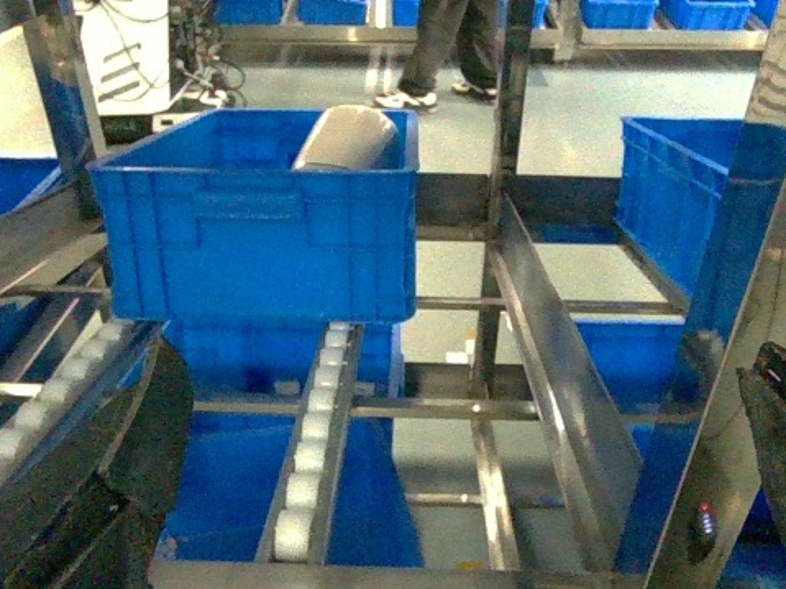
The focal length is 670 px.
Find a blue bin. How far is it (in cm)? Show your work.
Position in the image: (222, 233)
Edges: (105, 216), (414, 216)
Apparent size = 414 − 105 = 309 px
Physical size ≈ 30.2 cm
Distance = focal length × physical size ÷ apparent size = 670 × 30.2 ÷ 309 = 65.5 cm
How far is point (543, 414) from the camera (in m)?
0.622
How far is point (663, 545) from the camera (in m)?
0.320
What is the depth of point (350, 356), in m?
0.652
